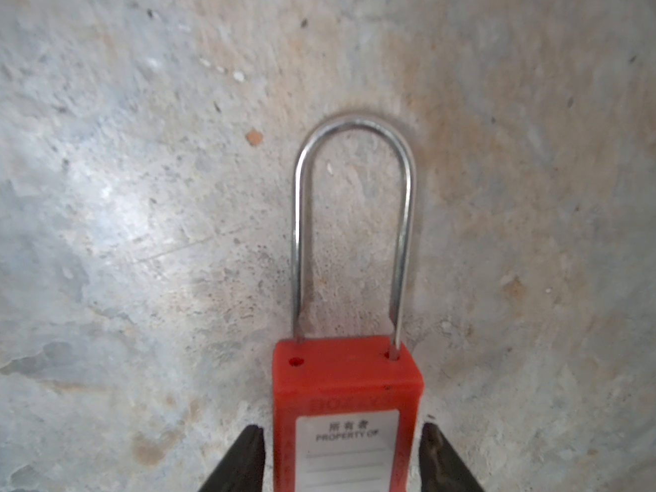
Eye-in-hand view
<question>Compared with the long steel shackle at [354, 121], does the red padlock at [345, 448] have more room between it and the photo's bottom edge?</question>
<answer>No.</answer>
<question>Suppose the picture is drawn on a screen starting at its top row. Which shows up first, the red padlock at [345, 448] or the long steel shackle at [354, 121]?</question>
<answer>The long steel shackle.</answer>
